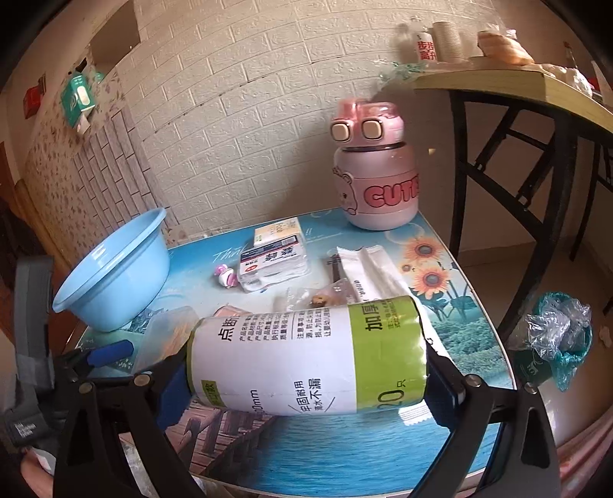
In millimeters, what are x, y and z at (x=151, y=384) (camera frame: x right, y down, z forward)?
(-56, 44, 62)

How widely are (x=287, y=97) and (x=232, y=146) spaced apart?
0.24 meters

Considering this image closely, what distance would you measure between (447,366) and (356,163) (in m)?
0.22

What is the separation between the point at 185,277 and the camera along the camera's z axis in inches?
12.42

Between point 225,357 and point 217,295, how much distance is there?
0.19 m

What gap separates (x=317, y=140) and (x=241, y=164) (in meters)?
0.26

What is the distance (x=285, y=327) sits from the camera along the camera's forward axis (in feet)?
0.28

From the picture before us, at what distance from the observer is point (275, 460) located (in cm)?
10.8

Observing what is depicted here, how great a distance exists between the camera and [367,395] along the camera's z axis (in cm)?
7.2

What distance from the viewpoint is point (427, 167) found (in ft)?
2.10

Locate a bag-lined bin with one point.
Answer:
[556,345]

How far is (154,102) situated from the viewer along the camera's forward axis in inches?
21.81

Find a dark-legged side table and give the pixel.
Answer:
[536, 100]

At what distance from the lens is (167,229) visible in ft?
3.01

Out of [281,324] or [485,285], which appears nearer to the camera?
[281,324]

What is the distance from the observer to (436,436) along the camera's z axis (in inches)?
3.74

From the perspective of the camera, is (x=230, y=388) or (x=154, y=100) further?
(x=154, y=100)

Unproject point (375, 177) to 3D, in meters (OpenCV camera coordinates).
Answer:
(0.073, -0.092, 0.232)

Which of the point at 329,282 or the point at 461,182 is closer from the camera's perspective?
the point at 329,282
